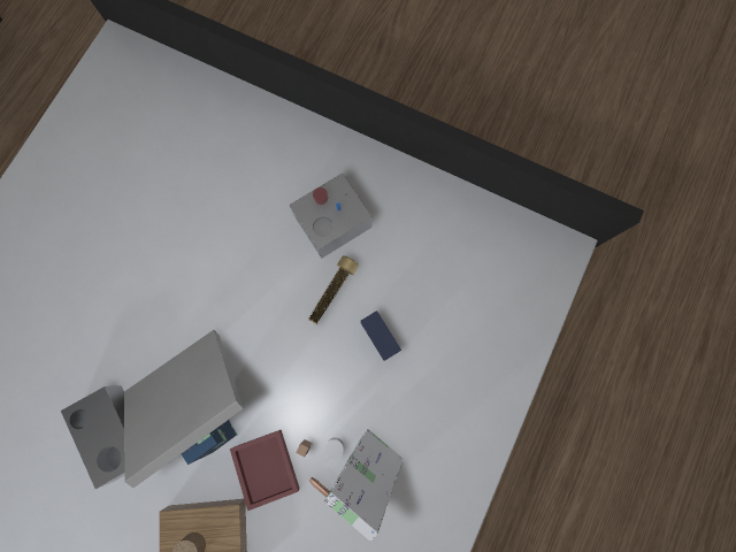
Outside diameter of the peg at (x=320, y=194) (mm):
22
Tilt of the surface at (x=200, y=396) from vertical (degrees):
43
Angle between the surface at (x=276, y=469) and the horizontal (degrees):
0
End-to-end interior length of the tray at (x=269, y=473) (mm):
78
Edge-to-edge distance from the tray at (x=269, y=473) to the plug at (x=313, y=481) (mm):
17
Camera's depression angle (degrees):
78
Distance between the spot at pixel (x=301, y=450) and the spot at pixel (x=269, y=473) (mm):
79
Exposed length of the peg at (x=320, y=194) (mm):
15
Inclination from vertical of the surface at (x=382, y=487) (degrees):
21
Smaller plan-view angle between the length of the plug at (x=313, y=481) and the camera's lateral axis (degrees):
39
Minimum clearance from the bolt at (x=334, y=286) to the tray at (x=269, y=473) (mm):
166
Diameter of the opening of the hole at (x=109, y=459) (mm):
34
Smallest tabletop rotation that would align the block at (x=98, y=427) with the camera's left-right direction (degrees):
60
